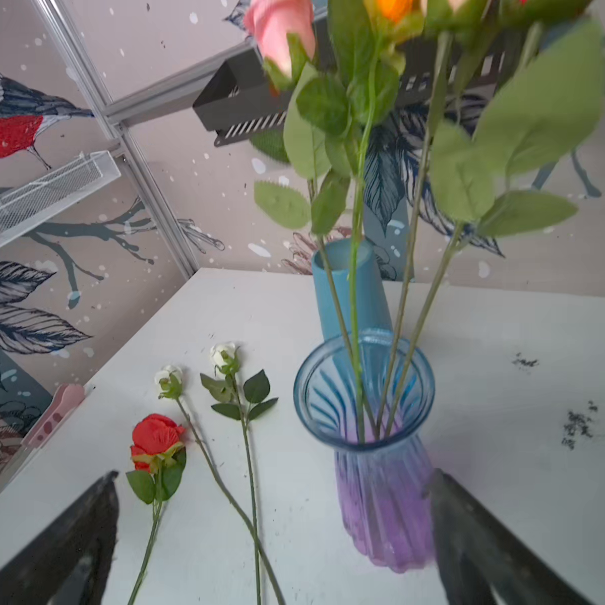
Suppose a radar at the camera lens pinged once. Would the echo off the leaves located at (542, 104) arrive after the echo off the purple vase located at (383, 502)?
no
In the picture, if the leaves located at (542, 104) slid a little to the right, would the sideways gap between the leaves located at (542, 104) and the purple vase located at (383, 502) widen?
yes
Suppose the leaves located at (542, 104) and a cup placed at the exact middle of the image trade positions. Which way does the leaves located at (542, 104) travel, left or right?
left
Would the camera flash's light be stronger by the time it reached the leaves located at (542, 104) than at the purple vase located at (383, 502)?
yes
